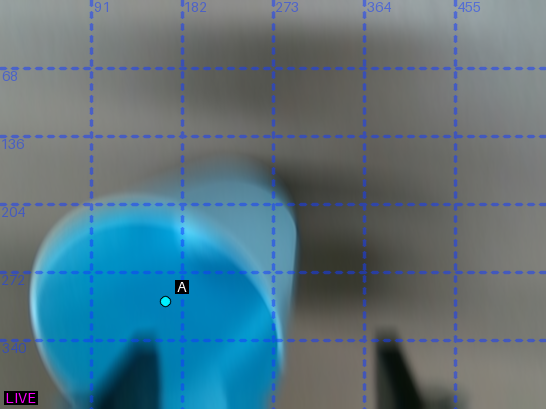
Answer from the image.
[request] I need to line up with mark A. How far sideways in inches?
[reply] 1.7 inches to the left
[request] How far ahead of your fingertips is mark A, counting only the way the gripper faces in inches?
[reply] 1.5 inches
